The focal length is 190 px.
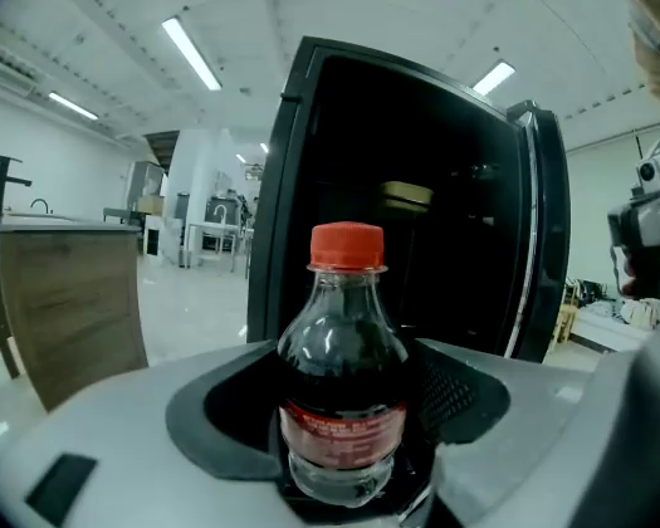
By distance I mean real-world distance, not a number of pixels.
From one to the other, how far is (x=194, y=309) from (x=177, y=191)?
9.354 ft

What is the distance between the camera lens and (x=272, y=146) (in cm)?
16.5

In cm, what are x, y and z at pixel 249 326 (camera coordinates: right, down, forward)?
(-8.5, 6.7, 19.2)

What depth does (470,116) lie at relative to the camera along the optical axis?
18.8 centimetres

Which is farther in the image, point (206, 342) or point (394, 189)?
point (206, 342)

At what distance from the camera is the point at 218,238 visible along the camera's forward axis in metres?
3.035

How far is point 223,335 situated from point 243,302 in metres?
0.699

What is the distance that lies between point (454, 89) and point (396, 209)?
22.2cm

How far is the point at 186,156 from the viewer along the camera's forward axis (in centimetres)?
291.3

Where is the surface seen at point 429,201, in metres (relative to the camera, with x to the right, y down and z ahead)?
(0.191, -0.118, 0.322)

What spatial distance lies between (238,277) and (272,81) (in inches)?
115.28

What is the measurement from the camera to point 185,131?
2.798 meters

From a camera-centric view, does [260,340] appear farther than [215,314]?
No

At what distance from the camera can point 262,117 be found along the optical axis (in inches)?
108.39

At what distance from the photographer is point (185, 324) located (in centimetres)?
128.4

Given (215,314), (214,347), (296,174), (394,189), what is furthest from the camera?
(215,314)

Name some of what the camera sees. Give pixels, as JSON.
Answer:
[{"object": "soda bottle", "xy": [343, 376]}]

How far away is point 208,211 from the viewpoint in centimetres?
302.0
